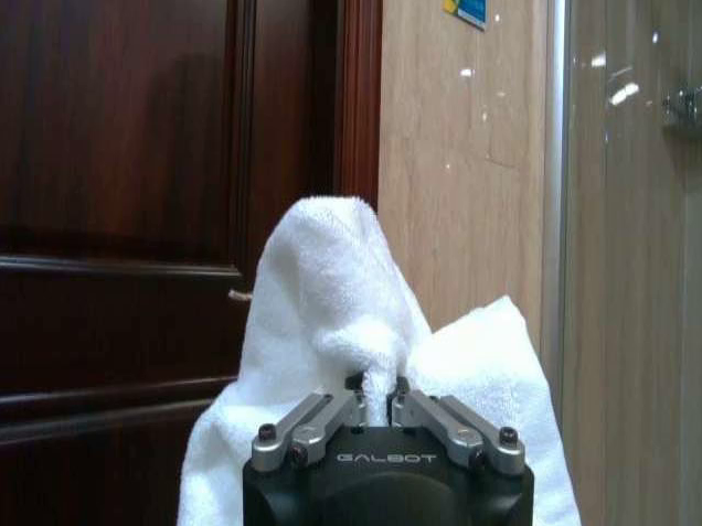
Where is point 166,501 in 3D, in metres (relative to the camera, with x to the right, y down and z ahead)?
(-0.300, 0.290, 0.584)

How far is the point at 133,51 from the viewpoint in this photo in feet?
1.820

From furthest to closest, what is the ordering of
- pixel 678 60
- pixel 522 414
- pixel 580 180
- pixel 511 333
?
pixel 678 60 > pixel 580 180 > pixel 511 333 > pixel 522 414

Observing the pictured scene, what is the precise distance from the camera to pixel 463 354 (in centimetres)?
21.1

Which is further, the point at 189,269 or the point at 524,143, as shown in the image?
the point at 524,143

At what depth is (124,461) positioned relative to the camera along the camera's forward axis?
55.6 cm

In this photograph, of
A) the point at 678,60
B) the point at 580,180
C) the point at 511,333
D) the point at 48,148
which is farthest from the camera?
the point at 678,60

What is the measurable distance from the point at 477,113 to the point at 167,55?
58.9 centimetres

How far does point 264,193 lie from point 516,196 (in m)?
0.561

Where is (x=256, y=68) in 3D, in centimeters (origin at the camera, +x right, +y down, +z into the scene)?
(-16.6, -25.6, 63.9)

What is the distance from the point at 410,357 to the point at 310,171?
504 millimetres

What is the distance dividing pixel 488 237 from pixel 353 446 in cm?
71.2

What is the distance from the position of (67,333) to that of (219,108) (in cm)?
34.0

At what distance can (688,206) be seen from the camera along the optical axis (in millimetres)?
1197

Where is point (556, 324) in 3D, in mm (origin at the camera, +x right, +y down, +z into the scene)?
(485, 109, 840)

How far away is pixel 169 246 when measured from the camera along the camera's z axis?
581mm

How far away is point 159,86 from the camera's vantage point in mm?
571

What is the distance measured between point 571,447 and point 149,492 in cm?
86.1

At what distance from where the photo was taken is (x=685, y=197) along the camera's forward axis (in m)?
1.188

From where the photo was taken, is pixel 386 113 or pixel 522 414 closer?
pixel 522 414

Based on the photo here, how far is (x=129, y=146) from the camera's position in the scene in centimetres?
55.4

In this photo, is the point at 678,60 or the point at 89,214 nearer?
the point at 89,214

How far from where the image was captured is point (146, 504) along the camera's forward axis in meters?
0.571
